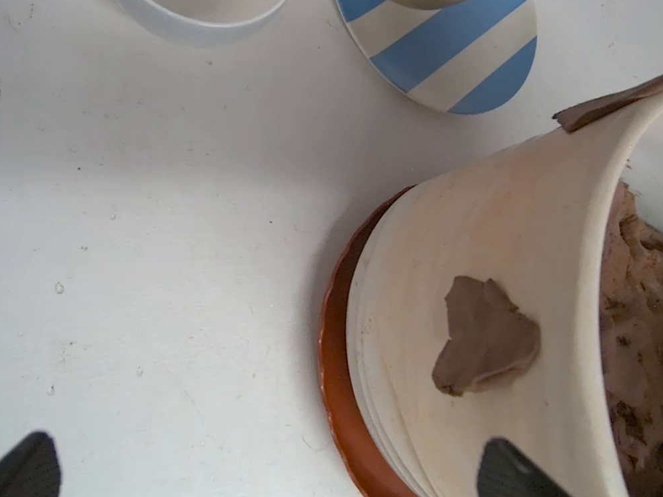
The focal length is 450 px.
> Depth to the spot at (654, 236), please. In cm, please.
27.1 cm.
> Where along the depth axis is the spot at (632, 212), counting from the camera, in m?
0.263 m.
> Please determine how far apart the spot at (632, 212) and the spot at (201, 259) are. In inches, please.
9.4 in.
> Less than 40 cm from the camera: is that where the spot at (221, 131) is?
Yes.
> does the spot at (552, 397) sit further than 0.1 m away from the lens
Yes.
